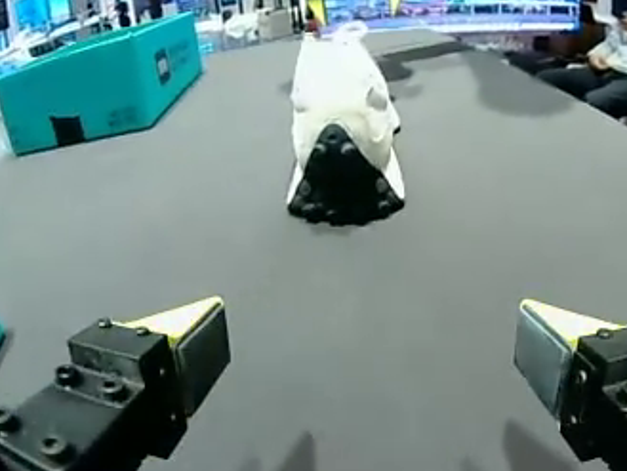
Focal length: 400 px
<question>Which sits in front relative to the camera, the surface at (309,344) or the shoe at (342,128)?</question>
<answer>surface at (309,344)</answer>
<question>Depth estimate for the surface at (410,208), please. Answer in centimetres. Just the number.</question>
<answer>30.3</answer>
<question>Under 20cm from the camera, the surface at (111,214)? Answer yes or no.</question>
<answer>no</answer>
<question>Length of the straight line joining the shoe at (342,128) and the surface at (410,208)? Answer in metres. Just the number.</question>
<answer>0.088</answer>
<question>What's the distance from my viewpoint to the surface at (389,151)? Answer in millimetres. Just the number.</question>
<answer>297</answer>
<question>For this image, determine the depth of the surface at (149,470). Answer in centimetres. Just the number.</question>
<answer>15.8</answer>
